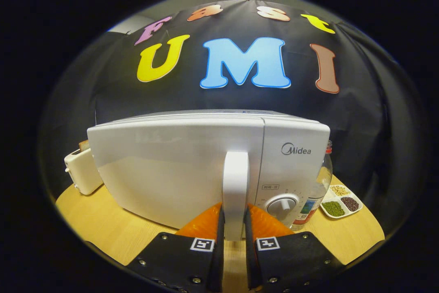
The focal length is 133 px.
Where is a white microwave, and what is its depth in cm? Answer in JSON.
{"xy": [166, 171], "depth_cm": 12.6}
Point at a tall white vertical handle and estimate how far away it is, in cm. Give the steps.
Position in the image: (236, 191)
Opposite edges: (222, 195), (246, 196)
Size in pixels = √((246 − 222)² + (196 − 195)²) = 24 px
Physical size ≈ 1.9 cm
Distance from the camera = focal length × physical size / size in pixels = 133 × 1.9 / 24 = 10.5 cm
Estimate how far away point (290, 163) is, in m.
0.12
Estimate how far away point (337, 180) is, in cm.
36.5
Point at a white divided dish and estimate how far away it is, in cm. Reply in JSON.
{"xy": [341, 202], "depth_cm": 24.4}
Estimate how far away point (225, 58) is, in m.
0.40
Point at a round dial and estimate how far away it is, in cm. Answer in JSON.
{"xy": [283, 205], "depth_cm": 12.8}
